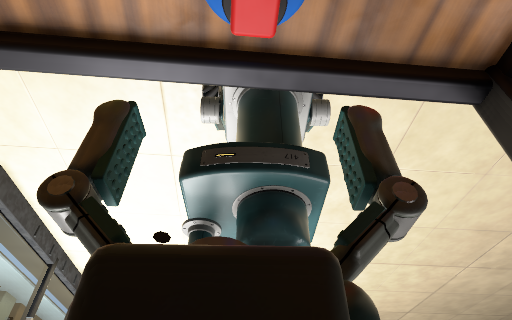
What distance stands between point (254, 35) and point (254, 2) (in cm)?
1.5

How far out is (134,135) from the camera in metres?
0.112

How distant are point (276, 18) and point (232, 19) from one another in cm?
2.0

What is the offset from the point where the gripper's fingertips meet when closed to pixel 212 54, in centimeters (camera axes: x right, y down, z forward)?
(-4.3, -10.4, 25.3)

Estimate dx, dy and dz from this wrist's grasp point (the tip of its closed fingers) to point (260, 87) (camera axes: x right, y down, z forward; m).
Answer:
(0.011, -0.071, 0.269)

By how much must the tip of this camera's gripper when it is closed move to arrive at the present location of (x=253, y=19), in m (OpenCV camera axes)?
(0.005, -0.049, 0.031)

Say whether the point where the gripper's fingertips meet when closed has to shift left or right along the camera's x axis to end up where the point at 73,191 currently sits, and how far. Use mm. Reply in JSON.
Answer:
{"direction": "left", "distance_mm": 42}

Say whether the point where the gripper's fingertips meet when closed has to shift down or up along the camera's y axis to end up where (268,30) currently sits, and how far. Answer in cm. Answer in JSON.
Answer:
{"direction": "up", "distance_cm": 4.6}

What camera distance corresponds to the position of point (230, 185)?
62.8 centimetres

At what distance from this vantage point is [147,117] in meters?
1.592

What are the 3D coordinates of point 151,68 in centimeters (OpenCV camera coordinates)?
(-11.8, -10.3, 36.9)

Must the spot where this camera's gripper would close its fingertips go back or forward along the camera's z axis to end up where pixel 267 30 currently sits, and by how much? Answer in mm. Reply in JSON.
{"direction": "forward", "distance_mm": 35}

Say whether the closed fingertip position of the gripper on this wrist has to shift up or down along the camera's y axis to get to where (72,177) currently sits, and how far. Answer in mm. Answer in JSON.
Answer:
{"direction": "down", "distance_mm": 20}

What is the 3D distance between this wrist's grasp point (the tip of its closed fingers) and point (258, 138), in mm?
628

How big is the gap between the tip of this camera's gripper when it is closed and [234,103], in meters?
0.842

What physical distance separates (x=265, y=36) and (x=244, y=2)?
0.019 metres

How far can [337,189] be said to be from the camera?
2.016m

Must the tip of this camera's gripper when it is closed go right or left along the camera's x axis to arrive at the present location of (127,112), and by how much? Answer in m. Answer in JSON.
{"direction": "left", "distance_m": 0.036}

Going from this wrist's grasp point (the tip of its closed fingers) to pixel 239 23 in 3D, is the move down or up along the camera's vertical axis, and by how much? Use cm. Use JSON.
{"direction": "up", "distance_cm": 4.8}

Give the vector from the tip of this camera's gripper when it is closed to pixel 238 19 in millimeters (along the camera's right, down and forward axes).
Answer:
(-2, -49, 31)
